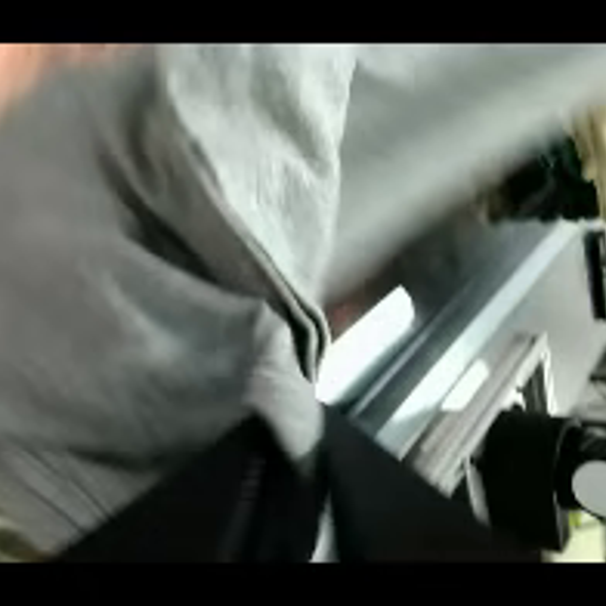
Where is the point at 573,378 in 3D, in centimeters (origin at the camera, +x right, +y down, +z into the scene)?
(37.2, 10.4, 102.5)

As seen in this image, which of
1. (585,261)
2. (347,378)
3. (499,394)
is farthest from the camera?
(585,261)

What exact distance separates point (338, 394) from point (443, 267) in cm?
20.4

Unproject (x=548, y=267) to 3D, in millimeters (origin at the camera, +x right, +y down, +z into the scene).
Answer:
(299, -43, 910)

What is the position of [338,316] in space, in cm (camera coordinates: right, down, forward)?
(2.7, 1.1, 57.1)

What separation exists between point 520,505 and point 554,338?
1.003 ft

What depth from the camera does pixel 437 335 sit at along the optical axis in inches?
27.73

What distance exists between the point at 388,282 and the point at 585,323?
0.541 metres

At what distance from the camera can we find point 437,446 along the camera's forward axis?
0.699m

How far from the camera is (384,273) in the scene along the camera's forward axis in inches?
24.62

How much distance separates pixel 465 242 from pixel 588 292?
40.3 cm

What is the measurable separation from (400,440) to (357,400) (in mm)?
59

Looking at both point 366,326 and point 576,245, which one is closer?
point 366,326

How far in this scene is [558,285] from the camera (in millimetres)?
956

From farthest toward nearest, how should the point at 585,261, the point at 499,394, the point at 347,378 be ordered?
the point at 585,261 > the point at 499,394 > the point at 347,378

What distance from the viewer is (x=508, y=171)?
2.709 ft

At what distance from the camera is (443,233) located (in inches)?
28.05

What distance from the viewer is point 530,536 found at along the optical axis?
0.726 m

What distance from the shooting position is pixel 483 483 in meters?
0.730

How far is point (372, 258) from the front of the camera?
23.96 inches

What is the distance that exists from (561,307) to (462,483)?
36.6cm

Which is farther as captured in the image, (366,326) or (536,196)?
(536,196)
